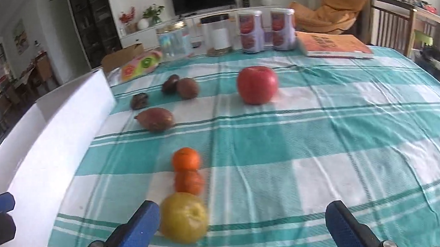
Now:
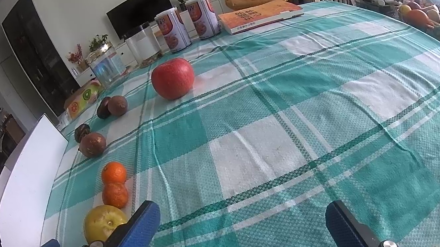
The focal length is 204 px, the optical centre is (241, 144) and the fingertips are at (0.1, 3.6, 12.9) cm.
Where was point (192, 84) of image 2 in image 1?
[273, 96]
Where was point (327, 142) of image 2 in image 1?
[384, 189]
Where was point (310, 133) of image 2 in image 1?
[373, 178]
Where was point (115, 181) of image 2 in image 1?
[193, 169]
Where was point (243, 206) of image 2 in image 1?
[317, 224]
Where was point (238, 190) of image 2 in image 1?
[315, 209]
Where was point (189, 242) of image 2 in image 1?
[268, 245]
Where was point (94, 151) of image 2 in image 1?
[160, 127]
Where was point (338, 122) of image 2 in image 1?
[393, 175]
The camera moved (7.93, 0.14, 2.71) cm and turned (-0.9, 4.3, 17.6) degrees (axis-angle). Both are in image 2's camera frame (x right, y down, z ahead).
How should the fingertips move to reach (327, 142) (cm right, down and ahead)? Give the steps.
In image 1: (384, 189)
Lens distortion: too large to triangulate
Depth ≈ 17.5 cm
Right of the camera ≈ 7.8 cm
Down from the camera ≈ -0.2 cm
From the fingertips = (right, down, depth) − fingertips = (7.8, -0.2, 17.5) − (0.1, 3.6, 12.9) = (7.7, -3.8, 4.6) cm
Is that point where the fingertips would close? no
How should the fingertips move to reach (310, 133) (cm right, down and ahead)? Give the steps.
In image 1: (373, 178)
Lens distortion: too large to triangulate
Depth ≈ 18.7 cm
Right of the camera ≈ 6.5 cm
Down from the camera ≈ -1.0 cm
From the fingertips = (right, down, depth) − fingertips = (6.5, -1.0, 18.7) − (0.1, 3.6, 12.9) = (6.4, -4.6, 5.8) cm
Is that point where the fingertips would close? no
